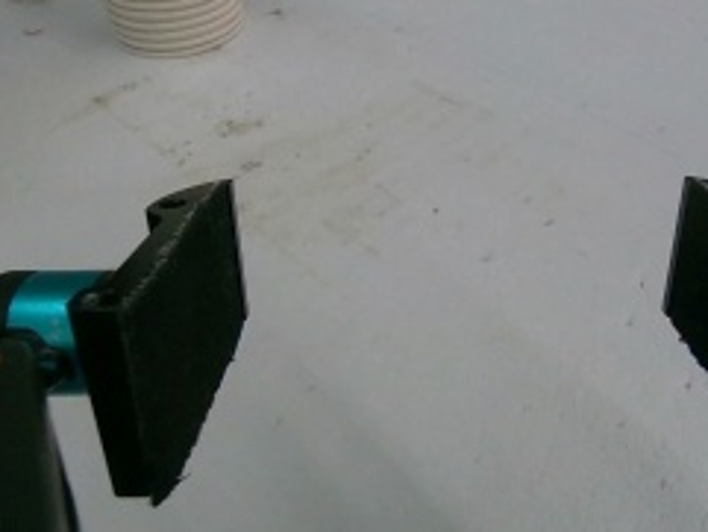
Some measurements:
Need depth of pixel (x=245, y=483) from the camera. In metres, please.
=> 0.179 m
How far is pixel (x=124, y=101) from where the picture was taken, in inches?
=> 12.4 in
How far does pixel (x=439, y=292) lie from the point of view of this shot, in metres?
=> 0.222 m
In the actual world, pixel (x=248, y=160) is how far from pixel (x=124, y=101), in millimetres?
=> 82 mm
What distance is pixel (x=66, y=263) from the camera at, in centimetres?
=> 24.2 cm
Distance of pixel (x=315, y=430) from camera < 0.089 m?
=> Nope
